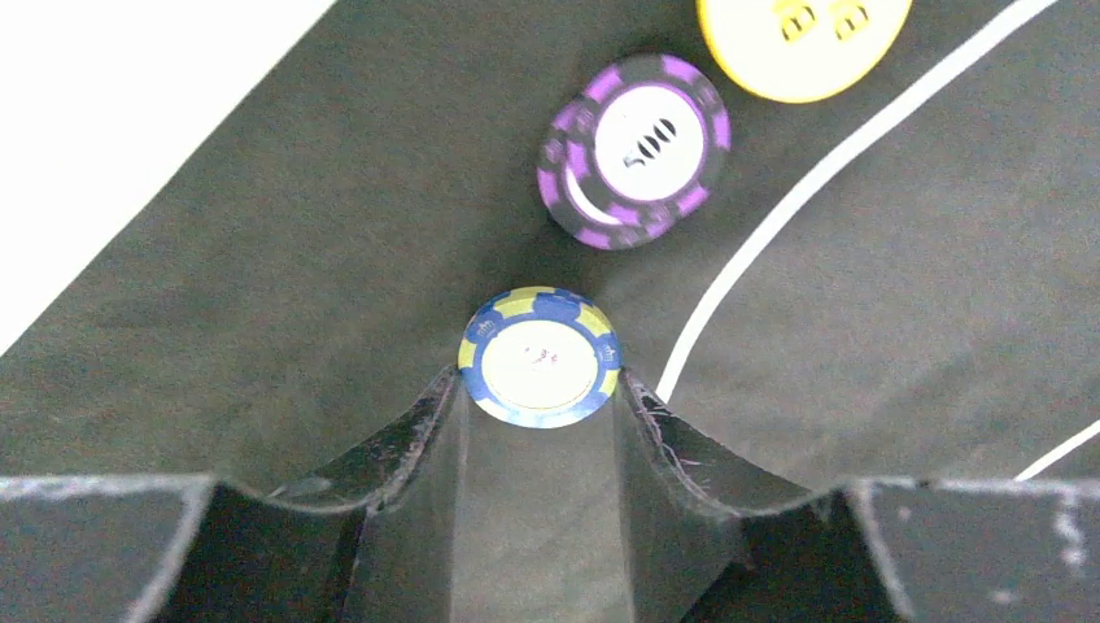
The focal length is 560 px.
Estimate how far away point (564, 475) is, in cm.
18.1
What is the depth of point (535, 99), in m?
0.13
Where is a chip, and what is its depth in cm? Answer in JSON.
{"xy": [540, 343], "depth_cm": 13.3}
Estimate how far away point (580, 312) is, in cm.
13.0
